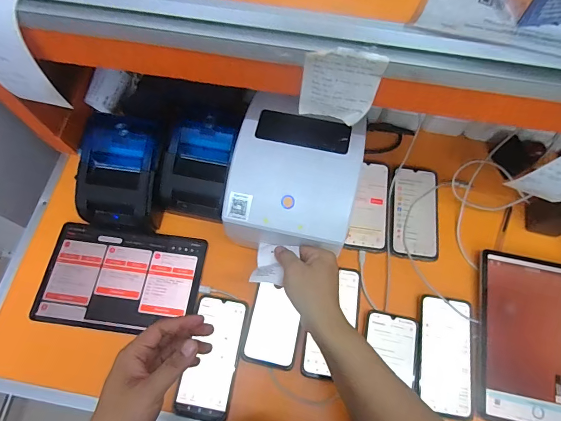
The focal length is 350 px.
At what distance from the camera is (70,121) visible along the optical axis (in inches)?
24.66

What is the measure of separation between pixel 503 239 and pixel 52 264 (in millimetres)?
776

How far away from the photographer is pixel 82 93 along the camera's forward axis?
0.648m

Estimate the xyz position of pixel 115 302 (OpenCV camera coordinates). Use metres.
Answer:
(-0.264, 0.147, 0.554)

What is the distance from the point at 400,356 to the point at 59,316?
0.532 m

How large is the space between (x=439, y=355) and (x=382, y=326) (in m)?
0.093

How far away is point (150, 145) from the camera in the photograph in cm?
55.4

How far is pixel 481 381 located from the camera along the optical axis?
51.5 centimetres

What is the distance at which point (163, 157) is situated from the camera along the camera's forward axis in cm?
56.0

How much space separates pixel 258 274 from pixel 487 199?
0.479 metres

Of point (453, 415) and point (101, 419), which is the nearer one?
point (101, 419)

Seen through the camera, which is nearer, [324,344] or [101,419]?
[101,419]

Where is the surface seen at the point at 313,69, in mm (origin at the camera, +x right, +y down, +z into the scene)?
(34, -146, 361)

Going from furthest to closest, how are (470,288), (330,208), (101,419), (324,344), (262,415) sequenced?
(470,288), (262,415), (330,208), (324,344), (101,419)

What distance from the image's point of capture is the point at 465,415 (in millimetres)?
502

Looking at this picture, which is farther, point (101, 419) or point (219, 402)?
point (219, 402)

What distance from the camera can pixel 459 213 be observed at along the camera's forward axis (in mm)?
619

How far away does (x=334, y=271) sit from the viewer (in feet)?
1.472

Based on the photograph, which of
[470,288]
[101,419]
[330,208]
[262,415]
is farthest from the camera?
[470,288]

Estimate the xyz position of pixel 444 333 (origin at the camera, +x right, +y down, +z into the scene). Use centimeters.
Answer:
(25.3, 19.0, 53.7)

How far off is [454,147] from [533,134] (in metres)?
0.131

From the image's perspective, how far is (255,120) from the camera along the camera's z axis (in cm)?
49.4

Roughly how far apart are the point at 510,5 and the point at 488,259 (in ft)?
1.251
